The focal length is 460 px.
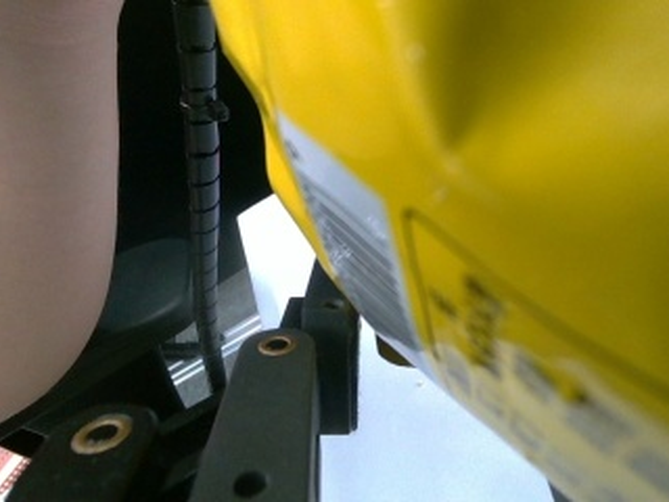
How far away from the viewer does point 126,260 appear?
0.987 ft

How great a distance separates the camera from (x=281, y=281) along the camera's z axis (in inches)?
12.71

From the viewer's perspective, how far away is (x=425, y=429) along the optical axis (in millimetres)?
205

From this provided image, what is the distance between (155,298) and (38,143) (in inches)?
5.39

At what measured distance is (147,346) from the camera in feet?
0.851

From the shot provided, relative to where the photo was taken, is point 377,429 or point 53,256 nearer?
point 53,256

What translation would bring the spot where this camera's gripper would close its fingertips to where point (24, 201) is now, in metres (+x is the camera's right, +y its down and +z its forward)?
(-0.114, -0.022, 0.038)

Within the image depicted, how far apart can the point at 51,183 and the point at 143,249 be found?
0.161 meters

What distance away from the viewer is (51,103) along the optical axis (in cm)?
13.4

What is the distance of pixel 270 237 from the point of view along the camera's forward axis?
366 mm

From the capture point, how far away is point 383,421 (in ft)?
0.715

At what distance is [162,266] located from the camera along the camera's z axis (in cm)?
28.5

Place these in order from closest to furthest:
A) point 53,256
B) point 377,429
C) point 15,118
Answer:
point 15,118, point 53,256, point 377,429

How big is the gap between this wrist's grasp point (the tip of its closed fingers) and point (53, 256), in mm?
129

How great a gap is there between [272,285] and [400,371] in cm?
12.7

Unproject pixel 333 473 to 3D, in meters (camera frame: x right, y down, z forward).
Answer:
(0.000, 0.104, 0.213)

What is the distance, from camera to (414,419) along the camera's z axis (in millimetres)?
211

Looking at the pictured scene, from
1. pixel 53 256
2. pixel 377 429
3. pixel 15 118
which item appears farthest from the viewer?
pixel 377 429

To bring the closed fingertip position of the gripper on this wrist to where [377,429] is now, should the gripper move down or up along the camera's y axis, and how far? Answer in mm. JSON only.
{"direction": "down", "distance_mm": 79}

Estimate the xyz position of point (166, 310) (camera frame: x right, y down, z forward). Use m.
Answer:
(-0.091, 0.033, 0.257)

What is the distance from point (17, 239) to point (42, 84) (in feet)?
0.176

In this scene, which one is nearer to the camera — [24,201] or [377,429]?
[24,201]

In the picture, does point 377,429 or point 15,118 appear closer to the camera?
point 15,118

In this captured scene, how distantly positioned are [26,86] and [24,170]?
0.088 feet

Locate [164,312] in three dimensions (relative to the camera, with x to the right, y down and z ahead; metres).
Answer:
(-0.092, 0.034, 0.256)
